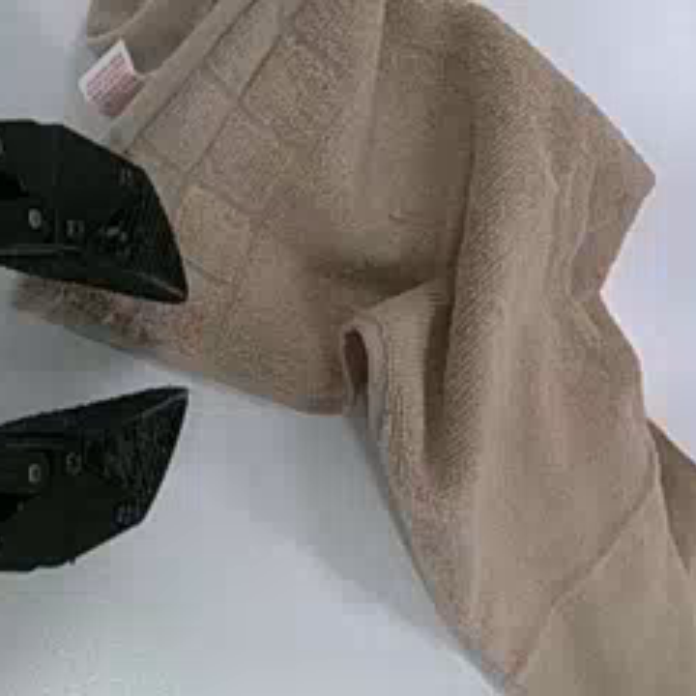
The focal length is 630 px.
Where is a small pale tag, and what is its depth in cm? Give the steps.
Position in the image: (111, 79)
Edge pixels: (90, 105), (131, 64)
Span in pixels = √((131 - 90)² + (105 - 64)²) = 58 px
Real span ≈ 1.9 cm
Distance = focal length · real span / span in pixels = 630 · 1.9 / 58 = 20.6 cm
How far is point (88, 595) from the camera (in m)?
0.201
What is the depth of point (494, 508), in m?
0.303
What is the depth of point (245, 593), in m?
0.236
